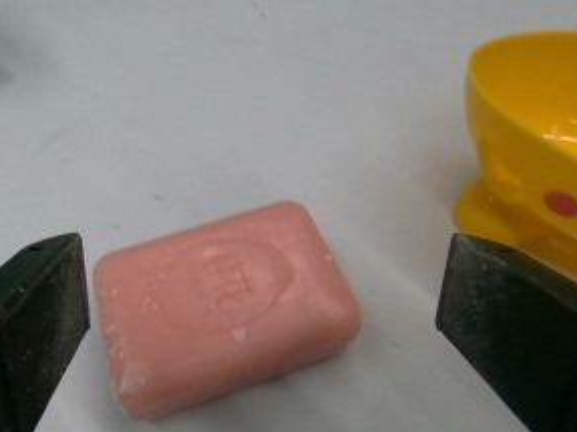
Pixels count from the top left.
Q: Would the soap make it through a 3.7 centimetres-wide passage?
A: No
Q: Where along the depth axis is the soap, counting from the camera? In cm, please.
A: 13.2
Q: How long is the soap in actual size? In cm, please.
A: 7.4
